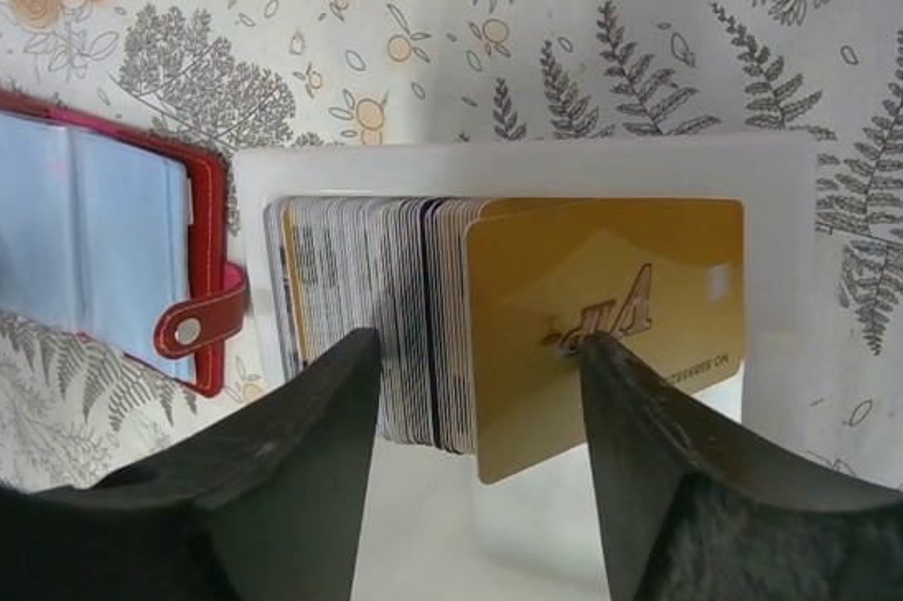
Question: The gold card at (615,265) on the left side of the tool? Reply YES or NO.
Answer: NO

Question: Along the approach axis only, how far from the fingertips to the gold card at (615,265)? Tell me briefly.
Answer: 10 mm along the approach axis.

